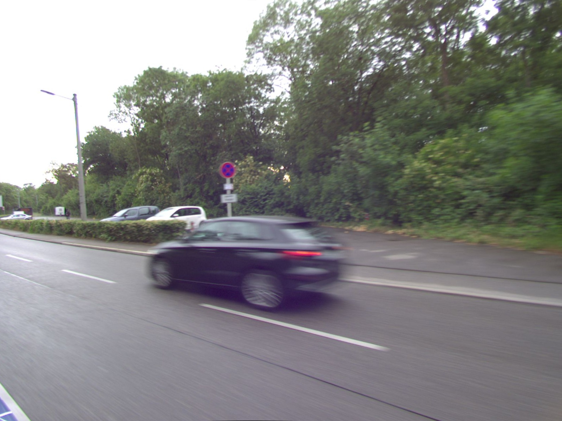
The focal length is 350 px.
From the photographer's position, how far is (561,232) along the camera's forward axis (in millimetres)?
10386

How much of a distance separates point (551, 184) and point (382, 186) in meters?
7.22

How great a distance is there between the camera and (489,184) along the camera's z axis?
45.8 ft

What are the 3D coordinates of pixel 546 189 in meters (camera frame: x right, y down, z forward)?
(7.99, -0.63, 11.28)

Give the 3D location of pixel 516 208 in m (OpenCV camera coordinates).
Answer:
(8.16, -0.05, 12.90)

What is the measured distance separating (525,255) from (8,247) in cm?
2119

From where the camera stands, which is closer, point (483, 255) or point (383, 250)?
point (383, 250)

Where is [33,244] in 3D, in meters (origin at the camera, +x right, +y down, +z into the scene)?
(-13.99, 1.83, 18.76)

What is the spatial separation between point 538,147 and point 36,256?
17410 mm

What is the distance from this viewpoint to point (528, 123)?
998cm

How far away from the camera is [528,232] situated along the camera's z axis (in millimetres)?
11508

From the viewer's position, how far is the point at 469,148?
16.0 m

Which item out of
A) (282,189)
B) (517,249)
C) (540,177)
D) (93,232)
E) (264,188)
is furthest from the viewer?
(264,188)

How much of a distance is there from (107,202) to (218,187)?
21211 millimetres

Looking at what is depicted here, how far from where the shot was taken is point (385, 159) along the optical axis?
1701 cm

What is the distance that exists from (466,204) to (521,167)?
126 inches

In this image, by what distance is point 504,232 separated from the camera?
11965 millimetres

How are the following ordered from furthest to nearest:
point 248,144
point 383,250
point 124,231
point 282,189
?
1. point 248,144
2. point 282,189
3. point 124,231
4. point 383,250

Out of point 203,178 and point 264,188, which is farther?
point 203,178

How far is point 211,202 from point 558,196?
28.6m

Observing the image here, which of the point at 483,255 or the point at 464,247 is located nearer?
the point at 483,255

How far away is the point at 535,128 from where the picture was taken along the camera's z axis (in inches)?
455

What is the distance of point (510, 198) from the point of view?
13.3 m
